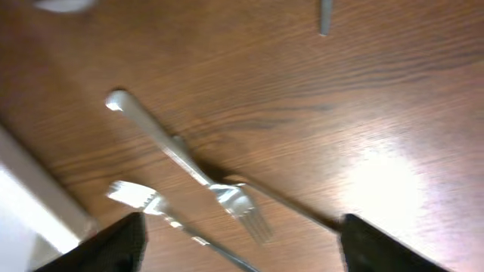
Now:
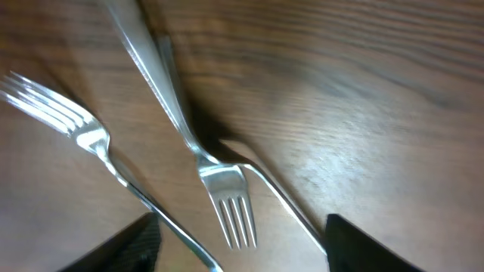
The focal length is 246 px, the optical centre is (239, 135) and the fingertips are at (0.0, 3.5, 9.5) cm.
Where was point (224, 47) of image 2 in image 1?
[205, 128]
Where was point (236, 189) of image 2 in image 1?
[246, 205]
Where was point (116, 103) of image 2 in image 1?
[165, 178]
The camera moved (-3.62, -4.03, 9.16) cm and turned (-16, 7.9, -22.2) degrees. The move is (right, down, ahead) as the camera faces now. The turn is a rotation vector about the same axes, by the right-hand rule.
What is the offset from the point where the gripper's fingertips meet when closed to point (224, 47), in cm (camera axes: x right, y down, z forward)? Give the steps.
Match in image 1: (205, 128)
Lens distortion: small
Corrected for the turn = (205, 128) rotated by (16, -7.9, 22.2) degrees = (187, 37)
Parallax in x = 187 - 224 = -37 px
Pixels from centre = 187 - 239 = -52 px
Depth = (focal length × move right - pixels from centre × move ahead) / parallax = (246 × (-3.62) - (-52) × 9.16) / (-37) = (-890.52 - (-476.32)) / (-37) = -414.2 / (-37) = 11.2 cm
Right of the camera = (x - centre x) × depth / focal length = (224 - 239) × 11.2 / 246 = -0.7 cm
Down from the camera = (y - centre y) × depth / focal length = (47 - 135) × 11.2 / 246 = -4.0 cm
From the fingertips = (right, down, depth) - fingertips = (-0.7, -4.0, 11.2) - (0.0, 3.5, 9.5) = (-0.7, -7.5, 1.7) cm
Between the fingers? no
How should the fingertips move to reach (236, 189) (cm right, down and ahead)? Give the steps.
Match in image 1: (246, 205)
Lens distortion: small
Corrected for the turn = (246, 205) rotated by (16, -7.9, 22.2) degrees = (200, 128)
Parallax in y = 128 - 189 = -61 px
Pixels from centre = 128 - 135 = -7 px
Depth = (focal length × move down - pixels from centre × move ahead) / parallax = (246 × (-4.03) - (-7) × 9.16) / (-61) = (-991.38 - (-64.12)) / (-61) = -927.26 / (-61) = 15.2 cm
Right of the camera = (x - centre x) × depth / focal length = (236 - 239) × 15.2 / 246 = -0.2 cm
Down from the camera = (y - centre y) × depth / focal length = (189 - 135) × 15.2 / 246 = 3.3 cm
From the fingertips = (right, down, depth) - fingertips = (-0.2, 3.3, 15.2) - (0.0, 3.5, 9.5) = (-0.2, -0.2, 5.7) cm
Between the fingers? no
